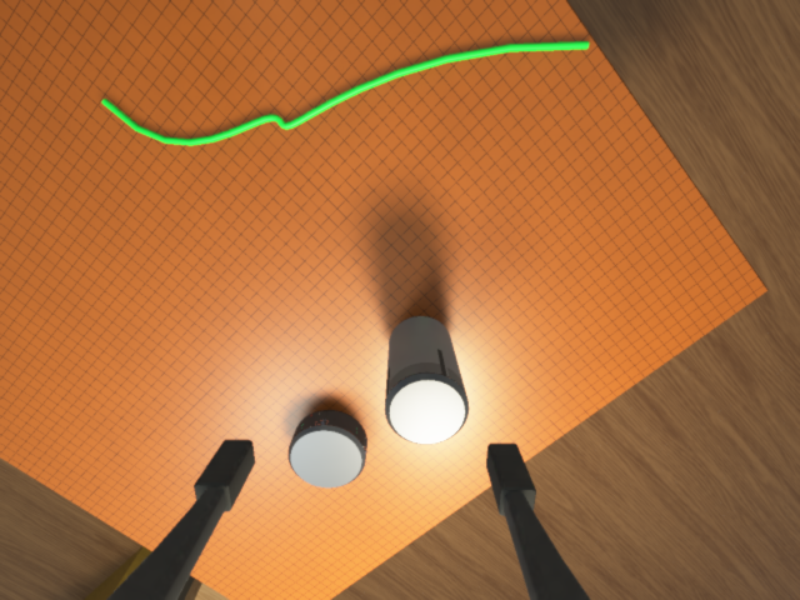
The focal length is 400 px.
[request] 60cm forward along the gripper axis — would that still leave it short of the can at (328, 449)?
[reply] Nope.
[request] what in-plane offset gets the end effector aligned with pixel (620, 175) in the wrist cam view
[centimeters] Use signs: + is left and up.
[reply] [-20.9, 8.5]
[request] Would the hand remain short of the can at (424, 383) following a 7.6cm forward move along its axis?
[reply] Yep.
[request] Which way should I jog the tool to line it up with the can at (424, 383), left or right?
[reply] right
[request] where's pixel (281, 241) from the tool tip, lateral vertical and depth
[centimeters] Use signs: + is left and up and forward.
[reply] [10.8, 2.4, 27.4]
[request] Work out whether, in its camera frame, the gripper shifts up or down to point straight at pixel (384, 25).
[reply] up
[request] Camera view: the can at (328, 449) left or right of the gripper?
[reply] left
